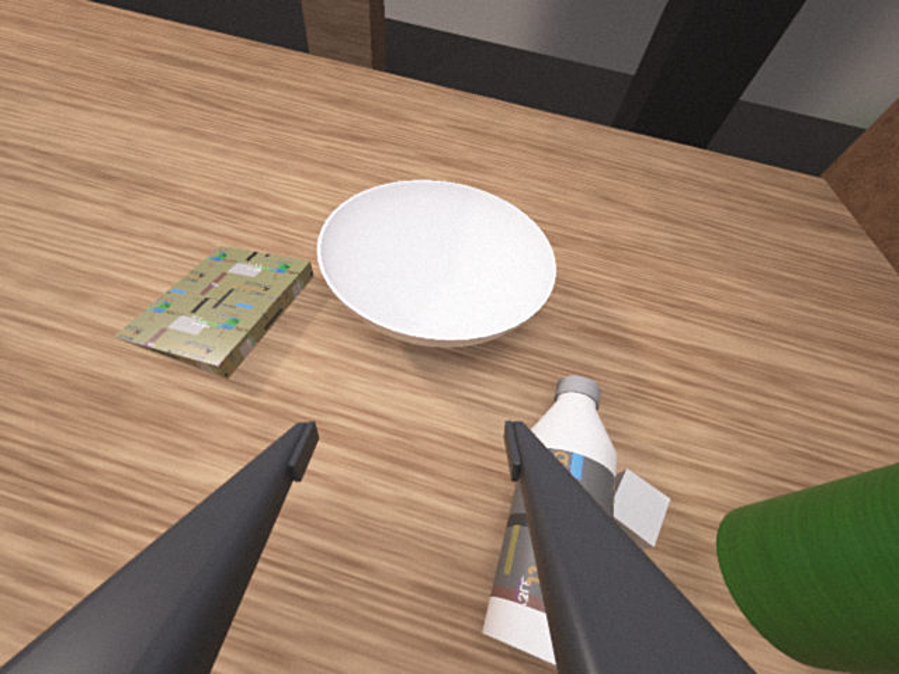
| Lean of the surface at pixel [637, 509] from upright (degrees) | 90 |
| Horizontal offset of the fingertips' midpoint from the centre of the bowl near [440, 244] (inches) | 7.4 |
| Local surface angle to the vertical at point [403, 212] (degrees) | 38 |
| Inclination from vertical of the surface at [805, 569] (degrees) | 0 |
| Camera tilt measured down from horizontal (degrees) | 53 |
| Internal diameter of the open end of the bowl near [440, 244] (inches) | 7.1 |
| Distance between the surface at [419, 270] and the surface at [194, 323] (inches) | 7.5 |
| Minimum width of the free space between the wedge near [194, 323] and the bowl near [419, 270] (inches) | 1.5 |
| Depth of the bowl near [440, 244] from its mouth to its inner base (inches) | 2.4 |
